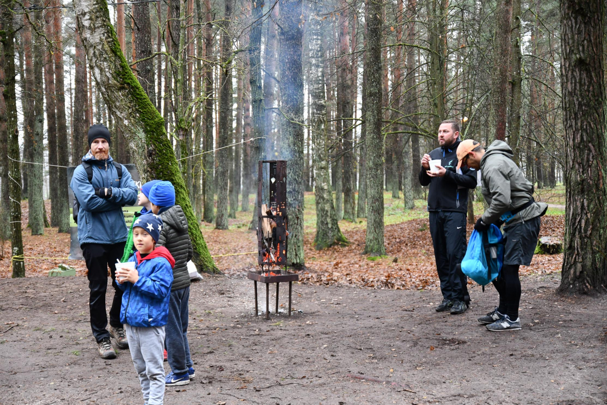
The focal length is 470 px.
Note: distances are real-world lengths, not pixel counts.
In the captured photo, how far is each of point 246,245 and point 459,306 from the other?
35.6 feet

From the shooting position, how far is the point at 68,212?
1784cm

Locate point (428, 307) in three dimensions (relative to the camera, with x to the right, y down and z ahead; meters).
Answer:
(1.65, 1.39, 6.21)

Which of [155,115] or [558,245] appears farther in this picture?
[558,245]

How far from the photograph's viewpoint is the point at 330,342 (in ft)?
15.9

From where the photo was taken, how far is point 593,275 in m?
5.58

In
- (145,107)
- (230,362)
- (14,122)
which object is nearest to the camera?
(230,362)

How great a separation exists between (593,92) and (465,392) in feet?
13.5

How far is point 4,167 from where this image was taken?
11133mm

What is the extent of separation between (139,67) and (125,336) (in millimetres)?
8496

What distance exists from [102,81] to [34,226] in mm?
12247

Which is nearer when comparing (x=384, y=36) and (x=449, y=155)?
(x=449, y=155)

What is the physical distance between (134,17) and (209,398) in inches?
395

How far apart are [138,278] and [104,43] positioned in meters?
4.87

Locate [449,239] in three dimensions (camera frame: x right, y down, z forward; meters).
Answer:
(1.75, 0.44, 5.61)

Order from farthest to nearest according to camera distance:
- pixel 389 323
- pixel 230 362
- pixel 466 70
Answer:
pixel 466 70, pixel 389 323, pixel 230 362

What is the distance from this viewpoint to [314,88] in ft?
49.2

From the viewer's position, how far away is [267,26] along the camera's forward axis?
14.6 meters

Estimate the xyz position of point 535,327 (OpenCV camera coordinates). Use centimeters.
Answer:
(240, 129, 484)

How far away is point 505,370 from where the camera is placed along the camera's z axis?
3801 millimetres

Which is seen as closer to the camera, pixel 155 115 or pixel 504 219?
pixel 504 219

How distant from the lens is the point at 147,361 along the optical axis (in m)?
2.99

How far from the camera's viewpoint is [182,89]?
12727 millimetres
